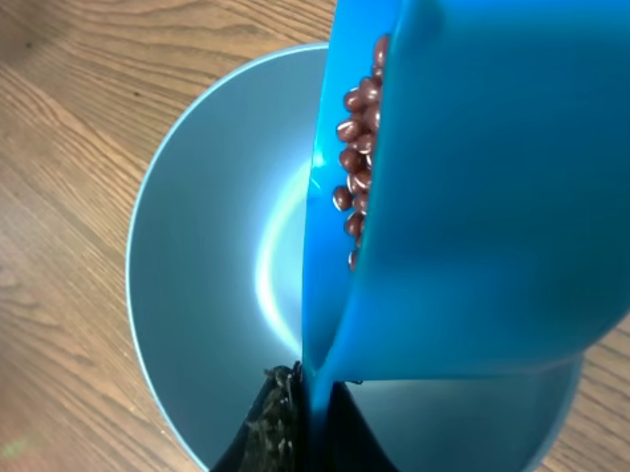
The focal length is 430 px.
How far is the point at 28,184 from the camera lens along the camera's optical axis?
37.3 cm

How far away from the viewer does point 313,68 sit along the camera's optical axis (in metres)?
0.153

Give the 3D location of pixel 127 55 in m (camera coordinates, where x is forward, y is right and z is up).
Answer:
(0.316, -0.138, 0.134)

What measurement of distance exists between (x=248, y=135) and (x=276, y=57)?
44 mm

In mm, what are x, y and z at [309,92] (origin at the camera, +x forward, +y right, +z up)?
(168, -2, 56)

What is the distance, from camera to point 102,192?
332mm

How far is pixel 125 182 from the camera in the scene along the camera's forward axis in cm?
32.1

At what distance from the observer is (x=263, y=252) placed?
0.723 feet

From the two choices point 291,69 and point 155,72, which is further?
point 155,72

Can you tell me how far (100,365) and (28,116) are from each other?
8.77 inches

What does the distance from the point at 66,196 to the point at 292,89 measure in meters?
0.270

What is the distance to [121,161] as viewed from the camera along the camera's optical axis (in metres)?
0.322

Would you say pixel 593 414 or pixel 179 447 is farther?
pixel 179 447

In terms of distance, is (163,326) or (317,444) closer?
(317,444)

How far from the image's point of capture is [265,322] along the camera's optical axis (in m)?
0.217

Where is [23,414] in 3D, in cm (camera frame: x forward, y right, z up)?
(38.8, -26.4, -16.2)

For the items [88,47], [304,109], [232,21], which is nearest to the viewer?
[304,109]

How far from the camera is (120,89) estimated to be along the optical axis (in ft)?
1.050

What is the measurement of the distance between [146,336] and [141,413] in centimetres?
18.1

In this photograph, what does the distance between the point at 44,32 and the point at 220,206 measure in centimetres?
28.8

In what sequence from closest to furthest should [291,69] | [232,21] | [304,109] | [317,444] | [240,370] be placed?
[317,444] < [291,69] < [304,109] < [240,370] < [232,21]

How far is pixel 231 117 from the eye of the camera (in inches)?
6.65

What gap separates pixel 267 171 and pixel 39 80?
0.283 metres
